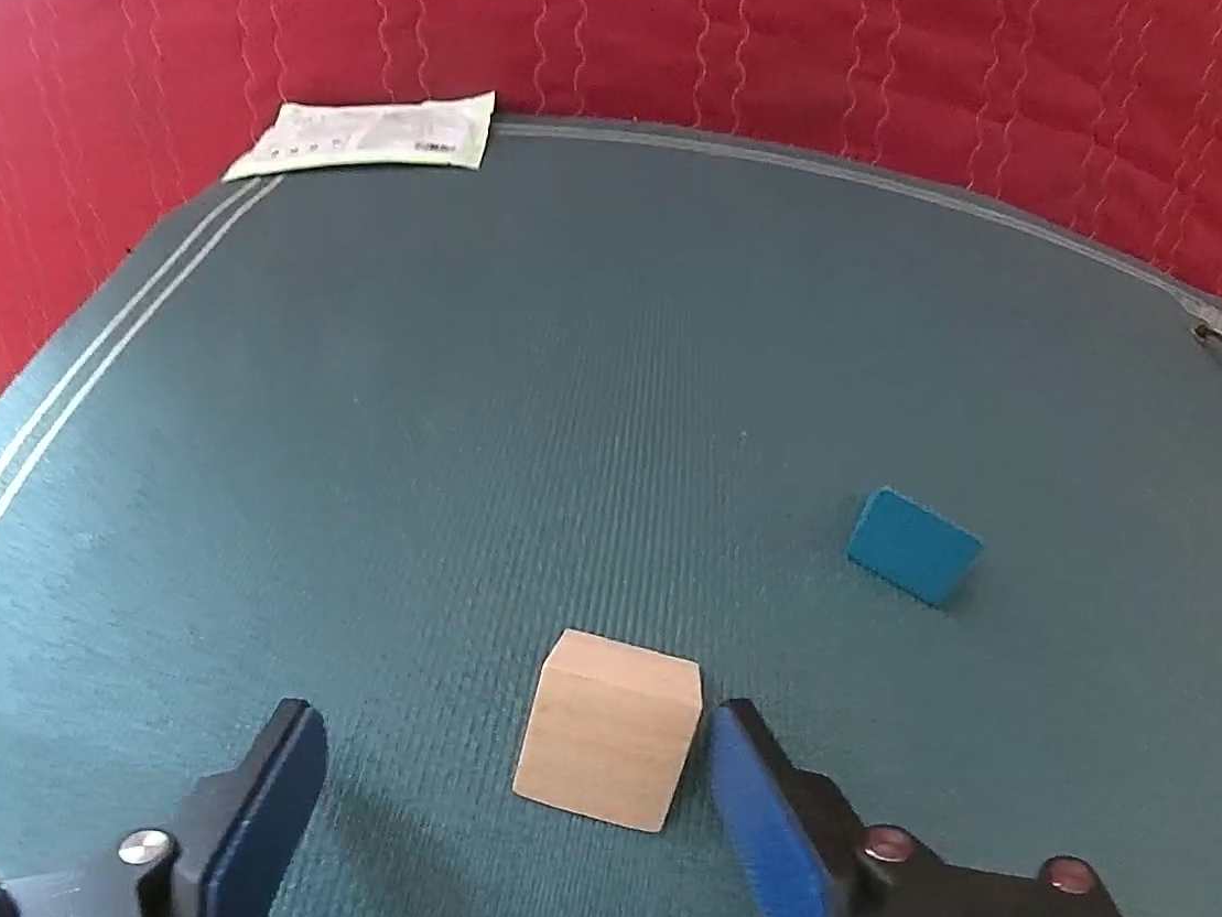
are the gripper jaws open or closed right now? The gripper jaws are open.
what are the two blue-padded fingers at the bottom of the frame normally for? They're for gripping and picking up objects.
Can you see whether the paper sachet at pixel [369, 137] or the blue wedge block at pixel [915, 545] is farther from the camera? The paper sachet
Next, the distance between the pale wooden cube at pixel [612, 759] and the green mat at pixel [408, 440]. 4.1 in
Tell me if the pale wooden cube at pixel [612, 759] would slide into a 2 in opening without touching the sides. Yes
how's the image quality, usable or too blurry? Usable, a bit soft and grainy
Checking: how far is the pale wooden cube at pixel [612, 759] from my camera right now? 4.5 in
